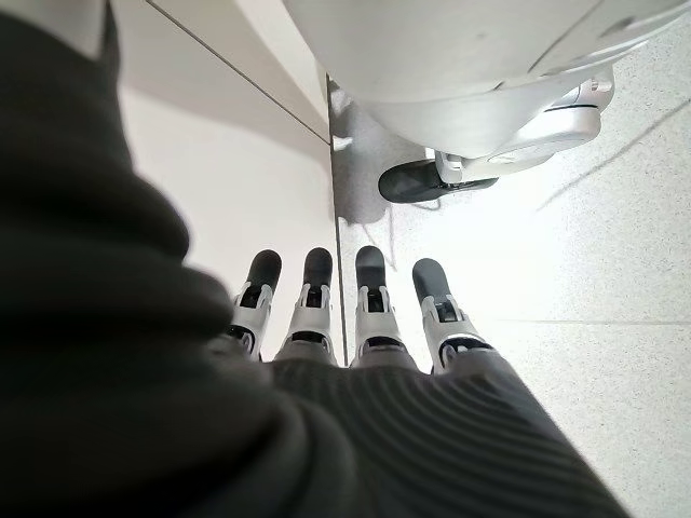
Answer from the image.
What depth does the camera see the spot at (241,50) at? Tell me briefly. Roughly 27.8 centimeters from the viewpoint.
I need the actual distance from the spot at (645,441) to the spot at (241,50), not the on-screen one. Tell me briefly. The distance is about 71.3 centimeters.
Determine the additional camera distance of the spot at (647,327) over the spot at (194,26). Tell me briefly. The spot at (647,327) is farther by 22.3 centimeters.
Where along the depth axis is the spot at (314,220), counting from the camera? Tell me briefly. It's roughly 45.2 centimeters from the lens.
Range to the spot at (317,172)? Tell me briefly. Around 46.8 centimeters.
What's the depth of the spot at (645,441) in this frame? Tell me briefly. It's about 44.7 centimeters away.
